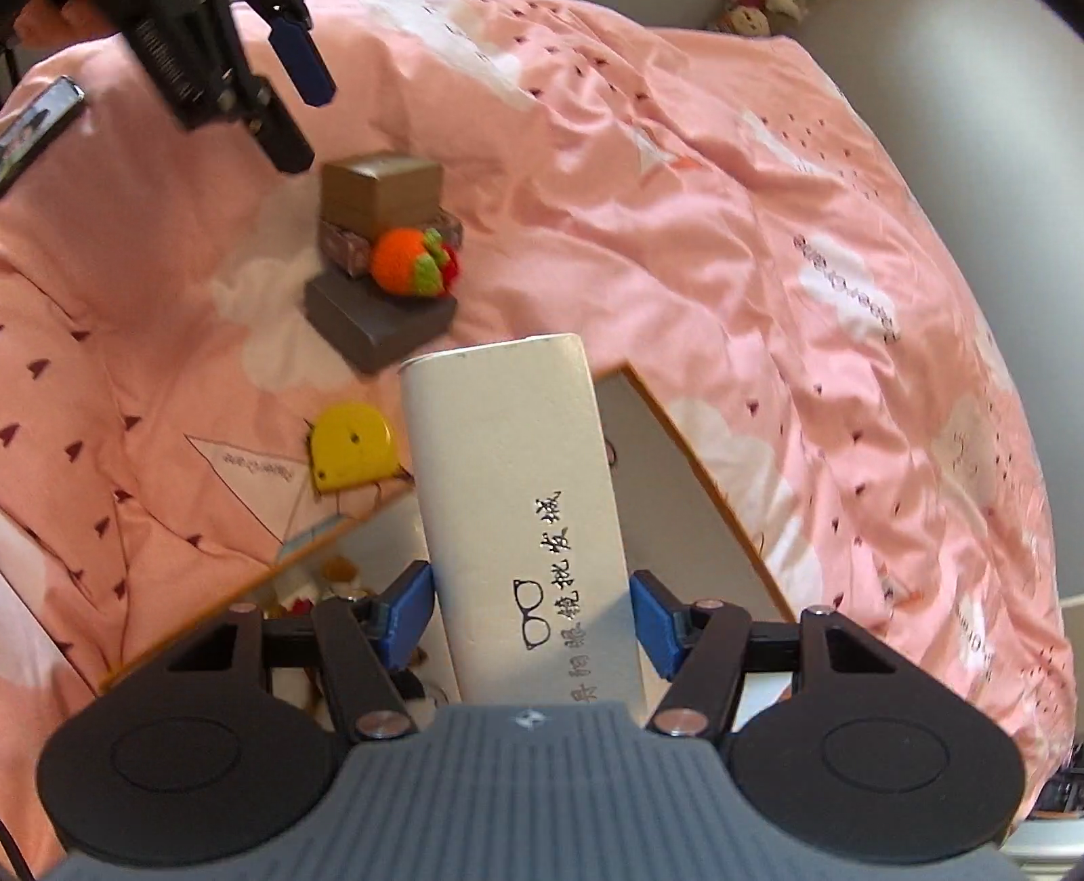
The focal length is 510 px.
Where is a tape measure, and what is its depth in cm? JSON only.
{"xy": [349, 444], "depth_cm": 29.2}
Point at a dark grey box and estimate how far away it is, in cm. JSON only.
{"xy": [380, 322], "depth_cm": 28.9}
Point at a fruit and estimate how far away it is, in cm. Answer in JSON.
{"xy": [402, 261], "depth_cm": 27.8}
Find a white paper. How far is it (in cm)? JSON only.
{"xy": [514, 452], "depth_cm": 13.0}
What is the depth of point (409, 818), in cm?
4.0
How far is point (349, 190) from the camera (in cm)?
27.2
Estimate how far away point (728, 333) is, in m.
0.420
